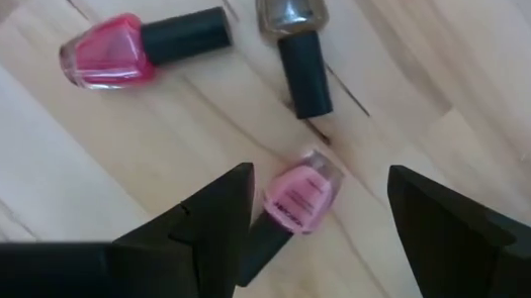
Considering the light pink bottle at (295, 197) and the darker pink bottle at (140, 43), the object farther from the gripper's fingertips is the darker pink bottle.
With respect to the darker pink bottle at (140, 43), the grey-brown bottle at (292, 19) is positioned to the right in the frame.
The answer for where the grey-brown bottle at (292, 19) is vertically in the image relative to the light pink bottle at (295, 197) is up.
